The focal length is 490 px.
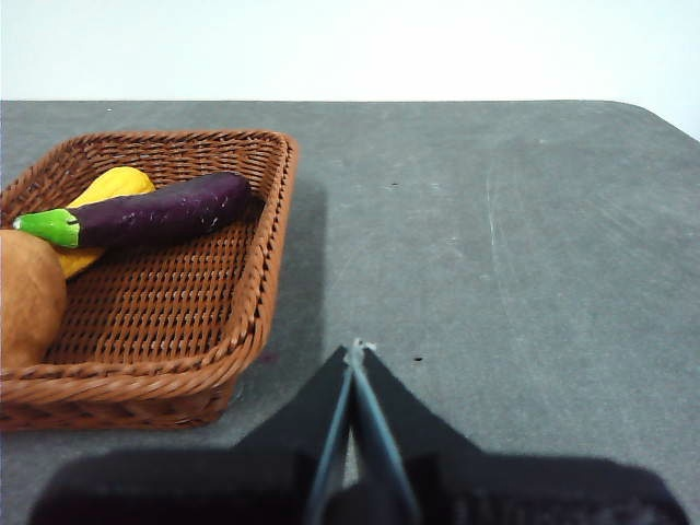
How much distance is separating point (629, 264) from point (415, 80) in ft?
1.382

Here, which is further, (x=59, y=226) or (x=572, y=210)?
(x=572, y=210)

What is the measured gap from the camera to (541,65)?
0.679 metres

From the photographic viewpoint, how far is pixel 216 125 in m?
0.610

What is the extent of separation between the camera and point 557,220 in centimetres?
42.8

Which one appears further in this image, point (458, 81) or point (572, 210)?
point (458, 81)

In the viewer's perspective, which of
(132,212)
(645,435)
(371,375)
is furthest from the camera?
(132,212)

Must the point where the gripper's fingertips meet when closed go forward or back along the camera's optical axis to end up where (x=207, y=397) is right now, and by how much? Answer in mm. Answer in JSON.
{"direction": "forward", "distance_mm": 86}

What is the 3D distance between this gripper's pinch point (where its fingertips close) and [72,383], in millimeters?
116

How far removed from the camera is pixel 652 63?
67.8 cm

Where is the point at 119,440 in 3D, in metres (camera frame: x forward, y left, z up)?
(0.245, 0.118, -0.089)

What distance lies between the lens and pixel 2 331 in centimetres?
22.2

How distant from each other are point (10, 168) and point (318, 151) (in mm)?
311

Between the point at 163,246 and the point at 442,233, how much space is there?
21.8 cm

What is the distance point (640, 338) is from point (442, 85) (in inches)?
19.14

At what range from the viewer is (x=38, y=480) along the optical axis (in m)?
0.226

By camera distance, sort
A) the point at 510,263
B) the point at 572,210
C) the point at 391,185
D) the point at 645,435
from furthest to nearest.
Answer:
the point at 391,185 → the point at 572,210 → the point at 510,263 → the point at 645,435

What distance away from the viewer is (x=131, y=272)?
1.091ft

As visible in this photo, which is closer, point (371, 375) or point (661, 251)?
point (371, 375)

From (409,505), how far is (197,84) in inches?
28.01

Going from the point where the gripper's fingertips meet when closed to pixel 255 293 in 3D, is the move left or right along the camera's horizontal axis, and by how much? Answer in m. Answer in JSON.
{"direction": "left", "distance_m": 0.046}

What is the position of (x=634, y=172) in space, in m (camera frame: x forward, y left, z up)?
(0.512, -0.285, 0.092)

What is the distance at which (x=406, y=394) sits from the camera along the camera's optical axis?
10.0cm

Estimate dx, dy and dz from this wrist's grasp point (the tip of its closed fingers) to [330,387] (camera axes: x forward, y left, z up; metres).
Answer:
(-0.033, 0.006, 0.000)

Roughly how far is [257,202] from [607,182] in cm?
34.2

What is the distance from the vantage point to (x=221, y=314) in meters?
0.303

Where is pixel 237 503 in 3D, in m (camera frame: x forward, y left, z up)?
(0.052, 0.013, -0.026)
